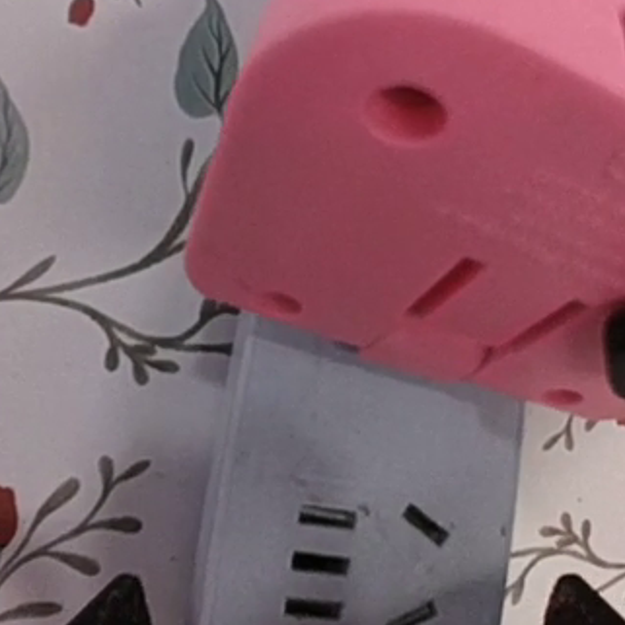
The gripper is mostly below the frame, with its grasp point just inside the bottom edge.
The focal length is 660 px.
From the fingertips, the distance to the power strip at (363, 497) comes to 24mm.
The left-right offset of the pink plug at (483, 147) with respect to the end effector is 10mm to the right.
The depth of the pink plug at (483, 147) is 47mm.
